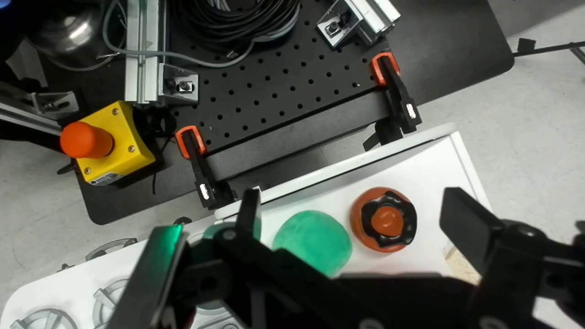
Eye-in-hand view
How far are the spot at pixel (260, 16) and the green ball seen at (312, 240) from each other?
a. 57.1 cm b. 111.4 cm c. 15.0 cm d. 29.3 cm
d
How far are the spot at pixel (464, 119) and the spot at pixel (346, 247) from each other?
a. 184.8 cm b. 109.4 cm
b
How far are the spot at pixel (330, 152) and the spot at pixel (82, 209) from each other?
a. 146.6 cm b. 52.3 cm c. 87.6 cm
c
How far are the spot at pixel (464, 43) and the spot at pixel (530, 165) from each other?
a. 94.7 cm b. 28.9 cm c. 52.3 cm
a
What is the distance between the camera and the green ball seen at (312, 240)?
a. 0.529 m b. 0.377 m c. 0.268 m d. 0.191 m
c
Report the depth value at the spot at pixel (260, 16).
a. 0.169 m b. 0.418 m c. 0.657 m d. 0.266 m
b
